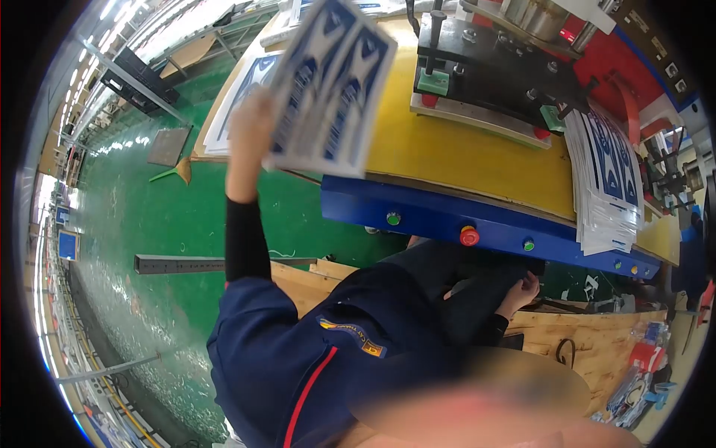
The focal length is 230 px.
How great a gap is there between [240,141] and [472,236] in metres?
0.424

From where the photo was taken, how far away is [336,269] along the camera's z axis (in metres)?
1.202

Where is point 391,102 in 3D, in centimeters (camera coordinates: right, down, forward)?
(3.8, -24.5, 40.4)

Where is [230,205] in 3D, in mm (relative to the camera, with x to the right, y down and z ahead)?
(-210, -32, 293)

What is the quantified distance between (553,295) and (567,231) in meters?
1.345

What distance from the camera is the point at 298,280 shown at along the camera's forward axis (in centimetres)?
66.7

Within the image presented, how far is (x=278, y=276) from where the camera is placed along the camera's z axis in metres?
0.672

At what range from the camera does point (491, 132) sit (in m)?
0.374

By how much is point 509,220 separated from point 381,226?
0.268 metres

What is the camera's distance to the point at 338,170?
1.345 feet

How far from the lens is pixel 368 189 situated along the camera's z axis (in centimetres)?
43.7

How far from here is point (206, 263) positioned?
0.421 metres

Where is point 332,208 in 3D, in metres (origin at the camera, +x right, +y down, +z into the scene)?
(-0.081, -0.038, 0.464)

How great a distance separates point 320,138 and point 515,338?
78.9 cm

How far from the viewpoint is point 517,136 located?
35.8cm

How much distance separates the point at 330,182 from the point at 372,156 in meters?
0.099

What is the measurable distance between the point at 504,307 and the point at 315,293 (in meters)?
0.538

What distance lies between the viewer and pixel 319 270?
122.9 cm
